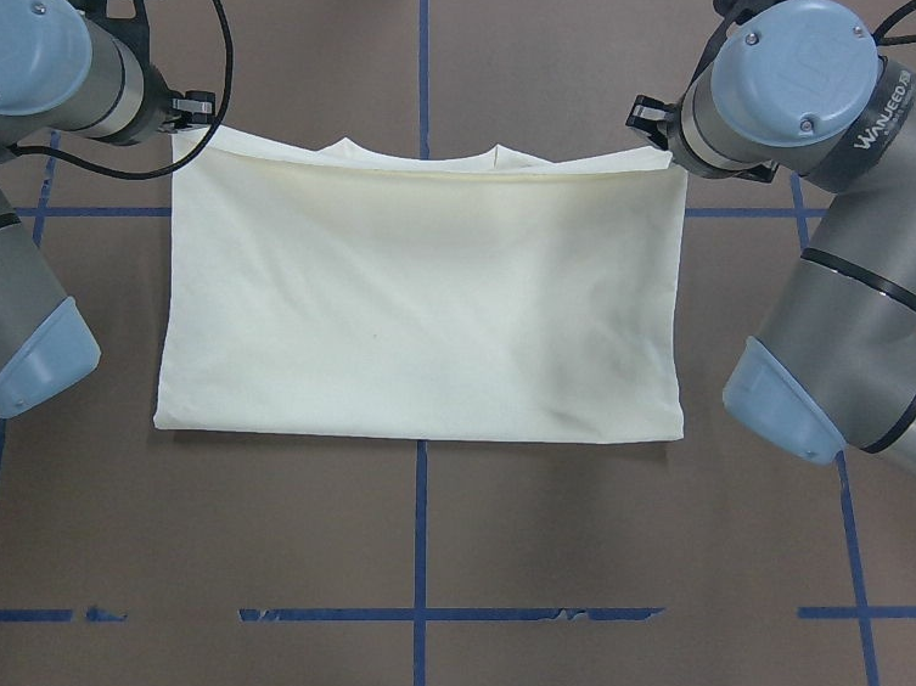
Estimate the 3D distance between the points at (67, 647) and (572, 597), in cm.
44.5
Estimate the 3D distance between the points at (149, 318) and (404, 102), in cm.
35.9
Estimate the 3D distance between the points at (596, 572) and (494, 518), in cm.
10.3
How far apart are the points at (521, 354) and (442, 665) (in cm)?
29.0
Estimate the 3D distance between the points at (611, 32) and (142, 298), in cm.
59.9
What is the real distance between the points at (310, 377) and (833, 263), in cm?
48.7
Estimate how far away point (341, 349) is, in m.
0.83
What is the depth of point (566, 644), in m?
0.75
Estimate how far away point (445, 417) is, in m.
0.80
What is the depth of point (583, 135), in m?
0.94
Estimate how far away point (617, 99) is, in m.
0.95
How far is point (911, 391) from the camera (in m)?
0.47
